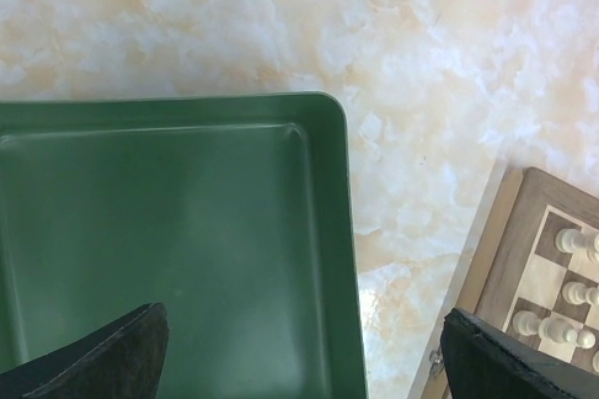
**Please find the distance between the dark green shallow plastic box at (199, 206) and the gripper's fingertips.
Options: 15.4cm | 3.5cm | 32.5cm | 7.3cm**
15.4cm

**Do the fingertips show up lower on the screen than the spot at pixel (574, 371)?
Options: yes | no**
no

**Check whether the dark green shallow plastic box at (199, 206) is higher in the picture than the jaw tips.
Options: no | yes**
yes

